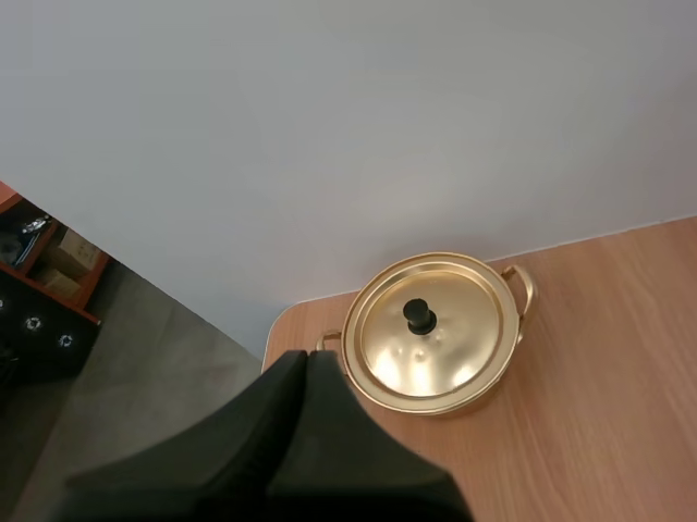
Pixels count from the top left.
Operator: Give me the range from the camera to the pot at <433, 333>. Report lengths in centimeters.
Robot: I'd say 39.0 cm.
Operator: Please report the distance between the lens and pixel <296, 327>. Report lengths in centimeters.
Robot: The camera is 57.0 cm from pixel <296, 327>.
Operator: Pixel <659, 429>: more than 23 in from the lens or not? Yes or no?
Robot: no
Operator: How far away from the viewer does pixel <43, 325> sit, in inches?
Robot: It's about 68.4 in away.
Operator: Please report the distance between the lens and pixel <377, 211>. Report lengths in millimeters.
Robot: It's 448 mm away.
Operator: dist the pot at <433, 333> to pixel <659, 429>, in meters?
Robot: Somewhere around 0.194 m.
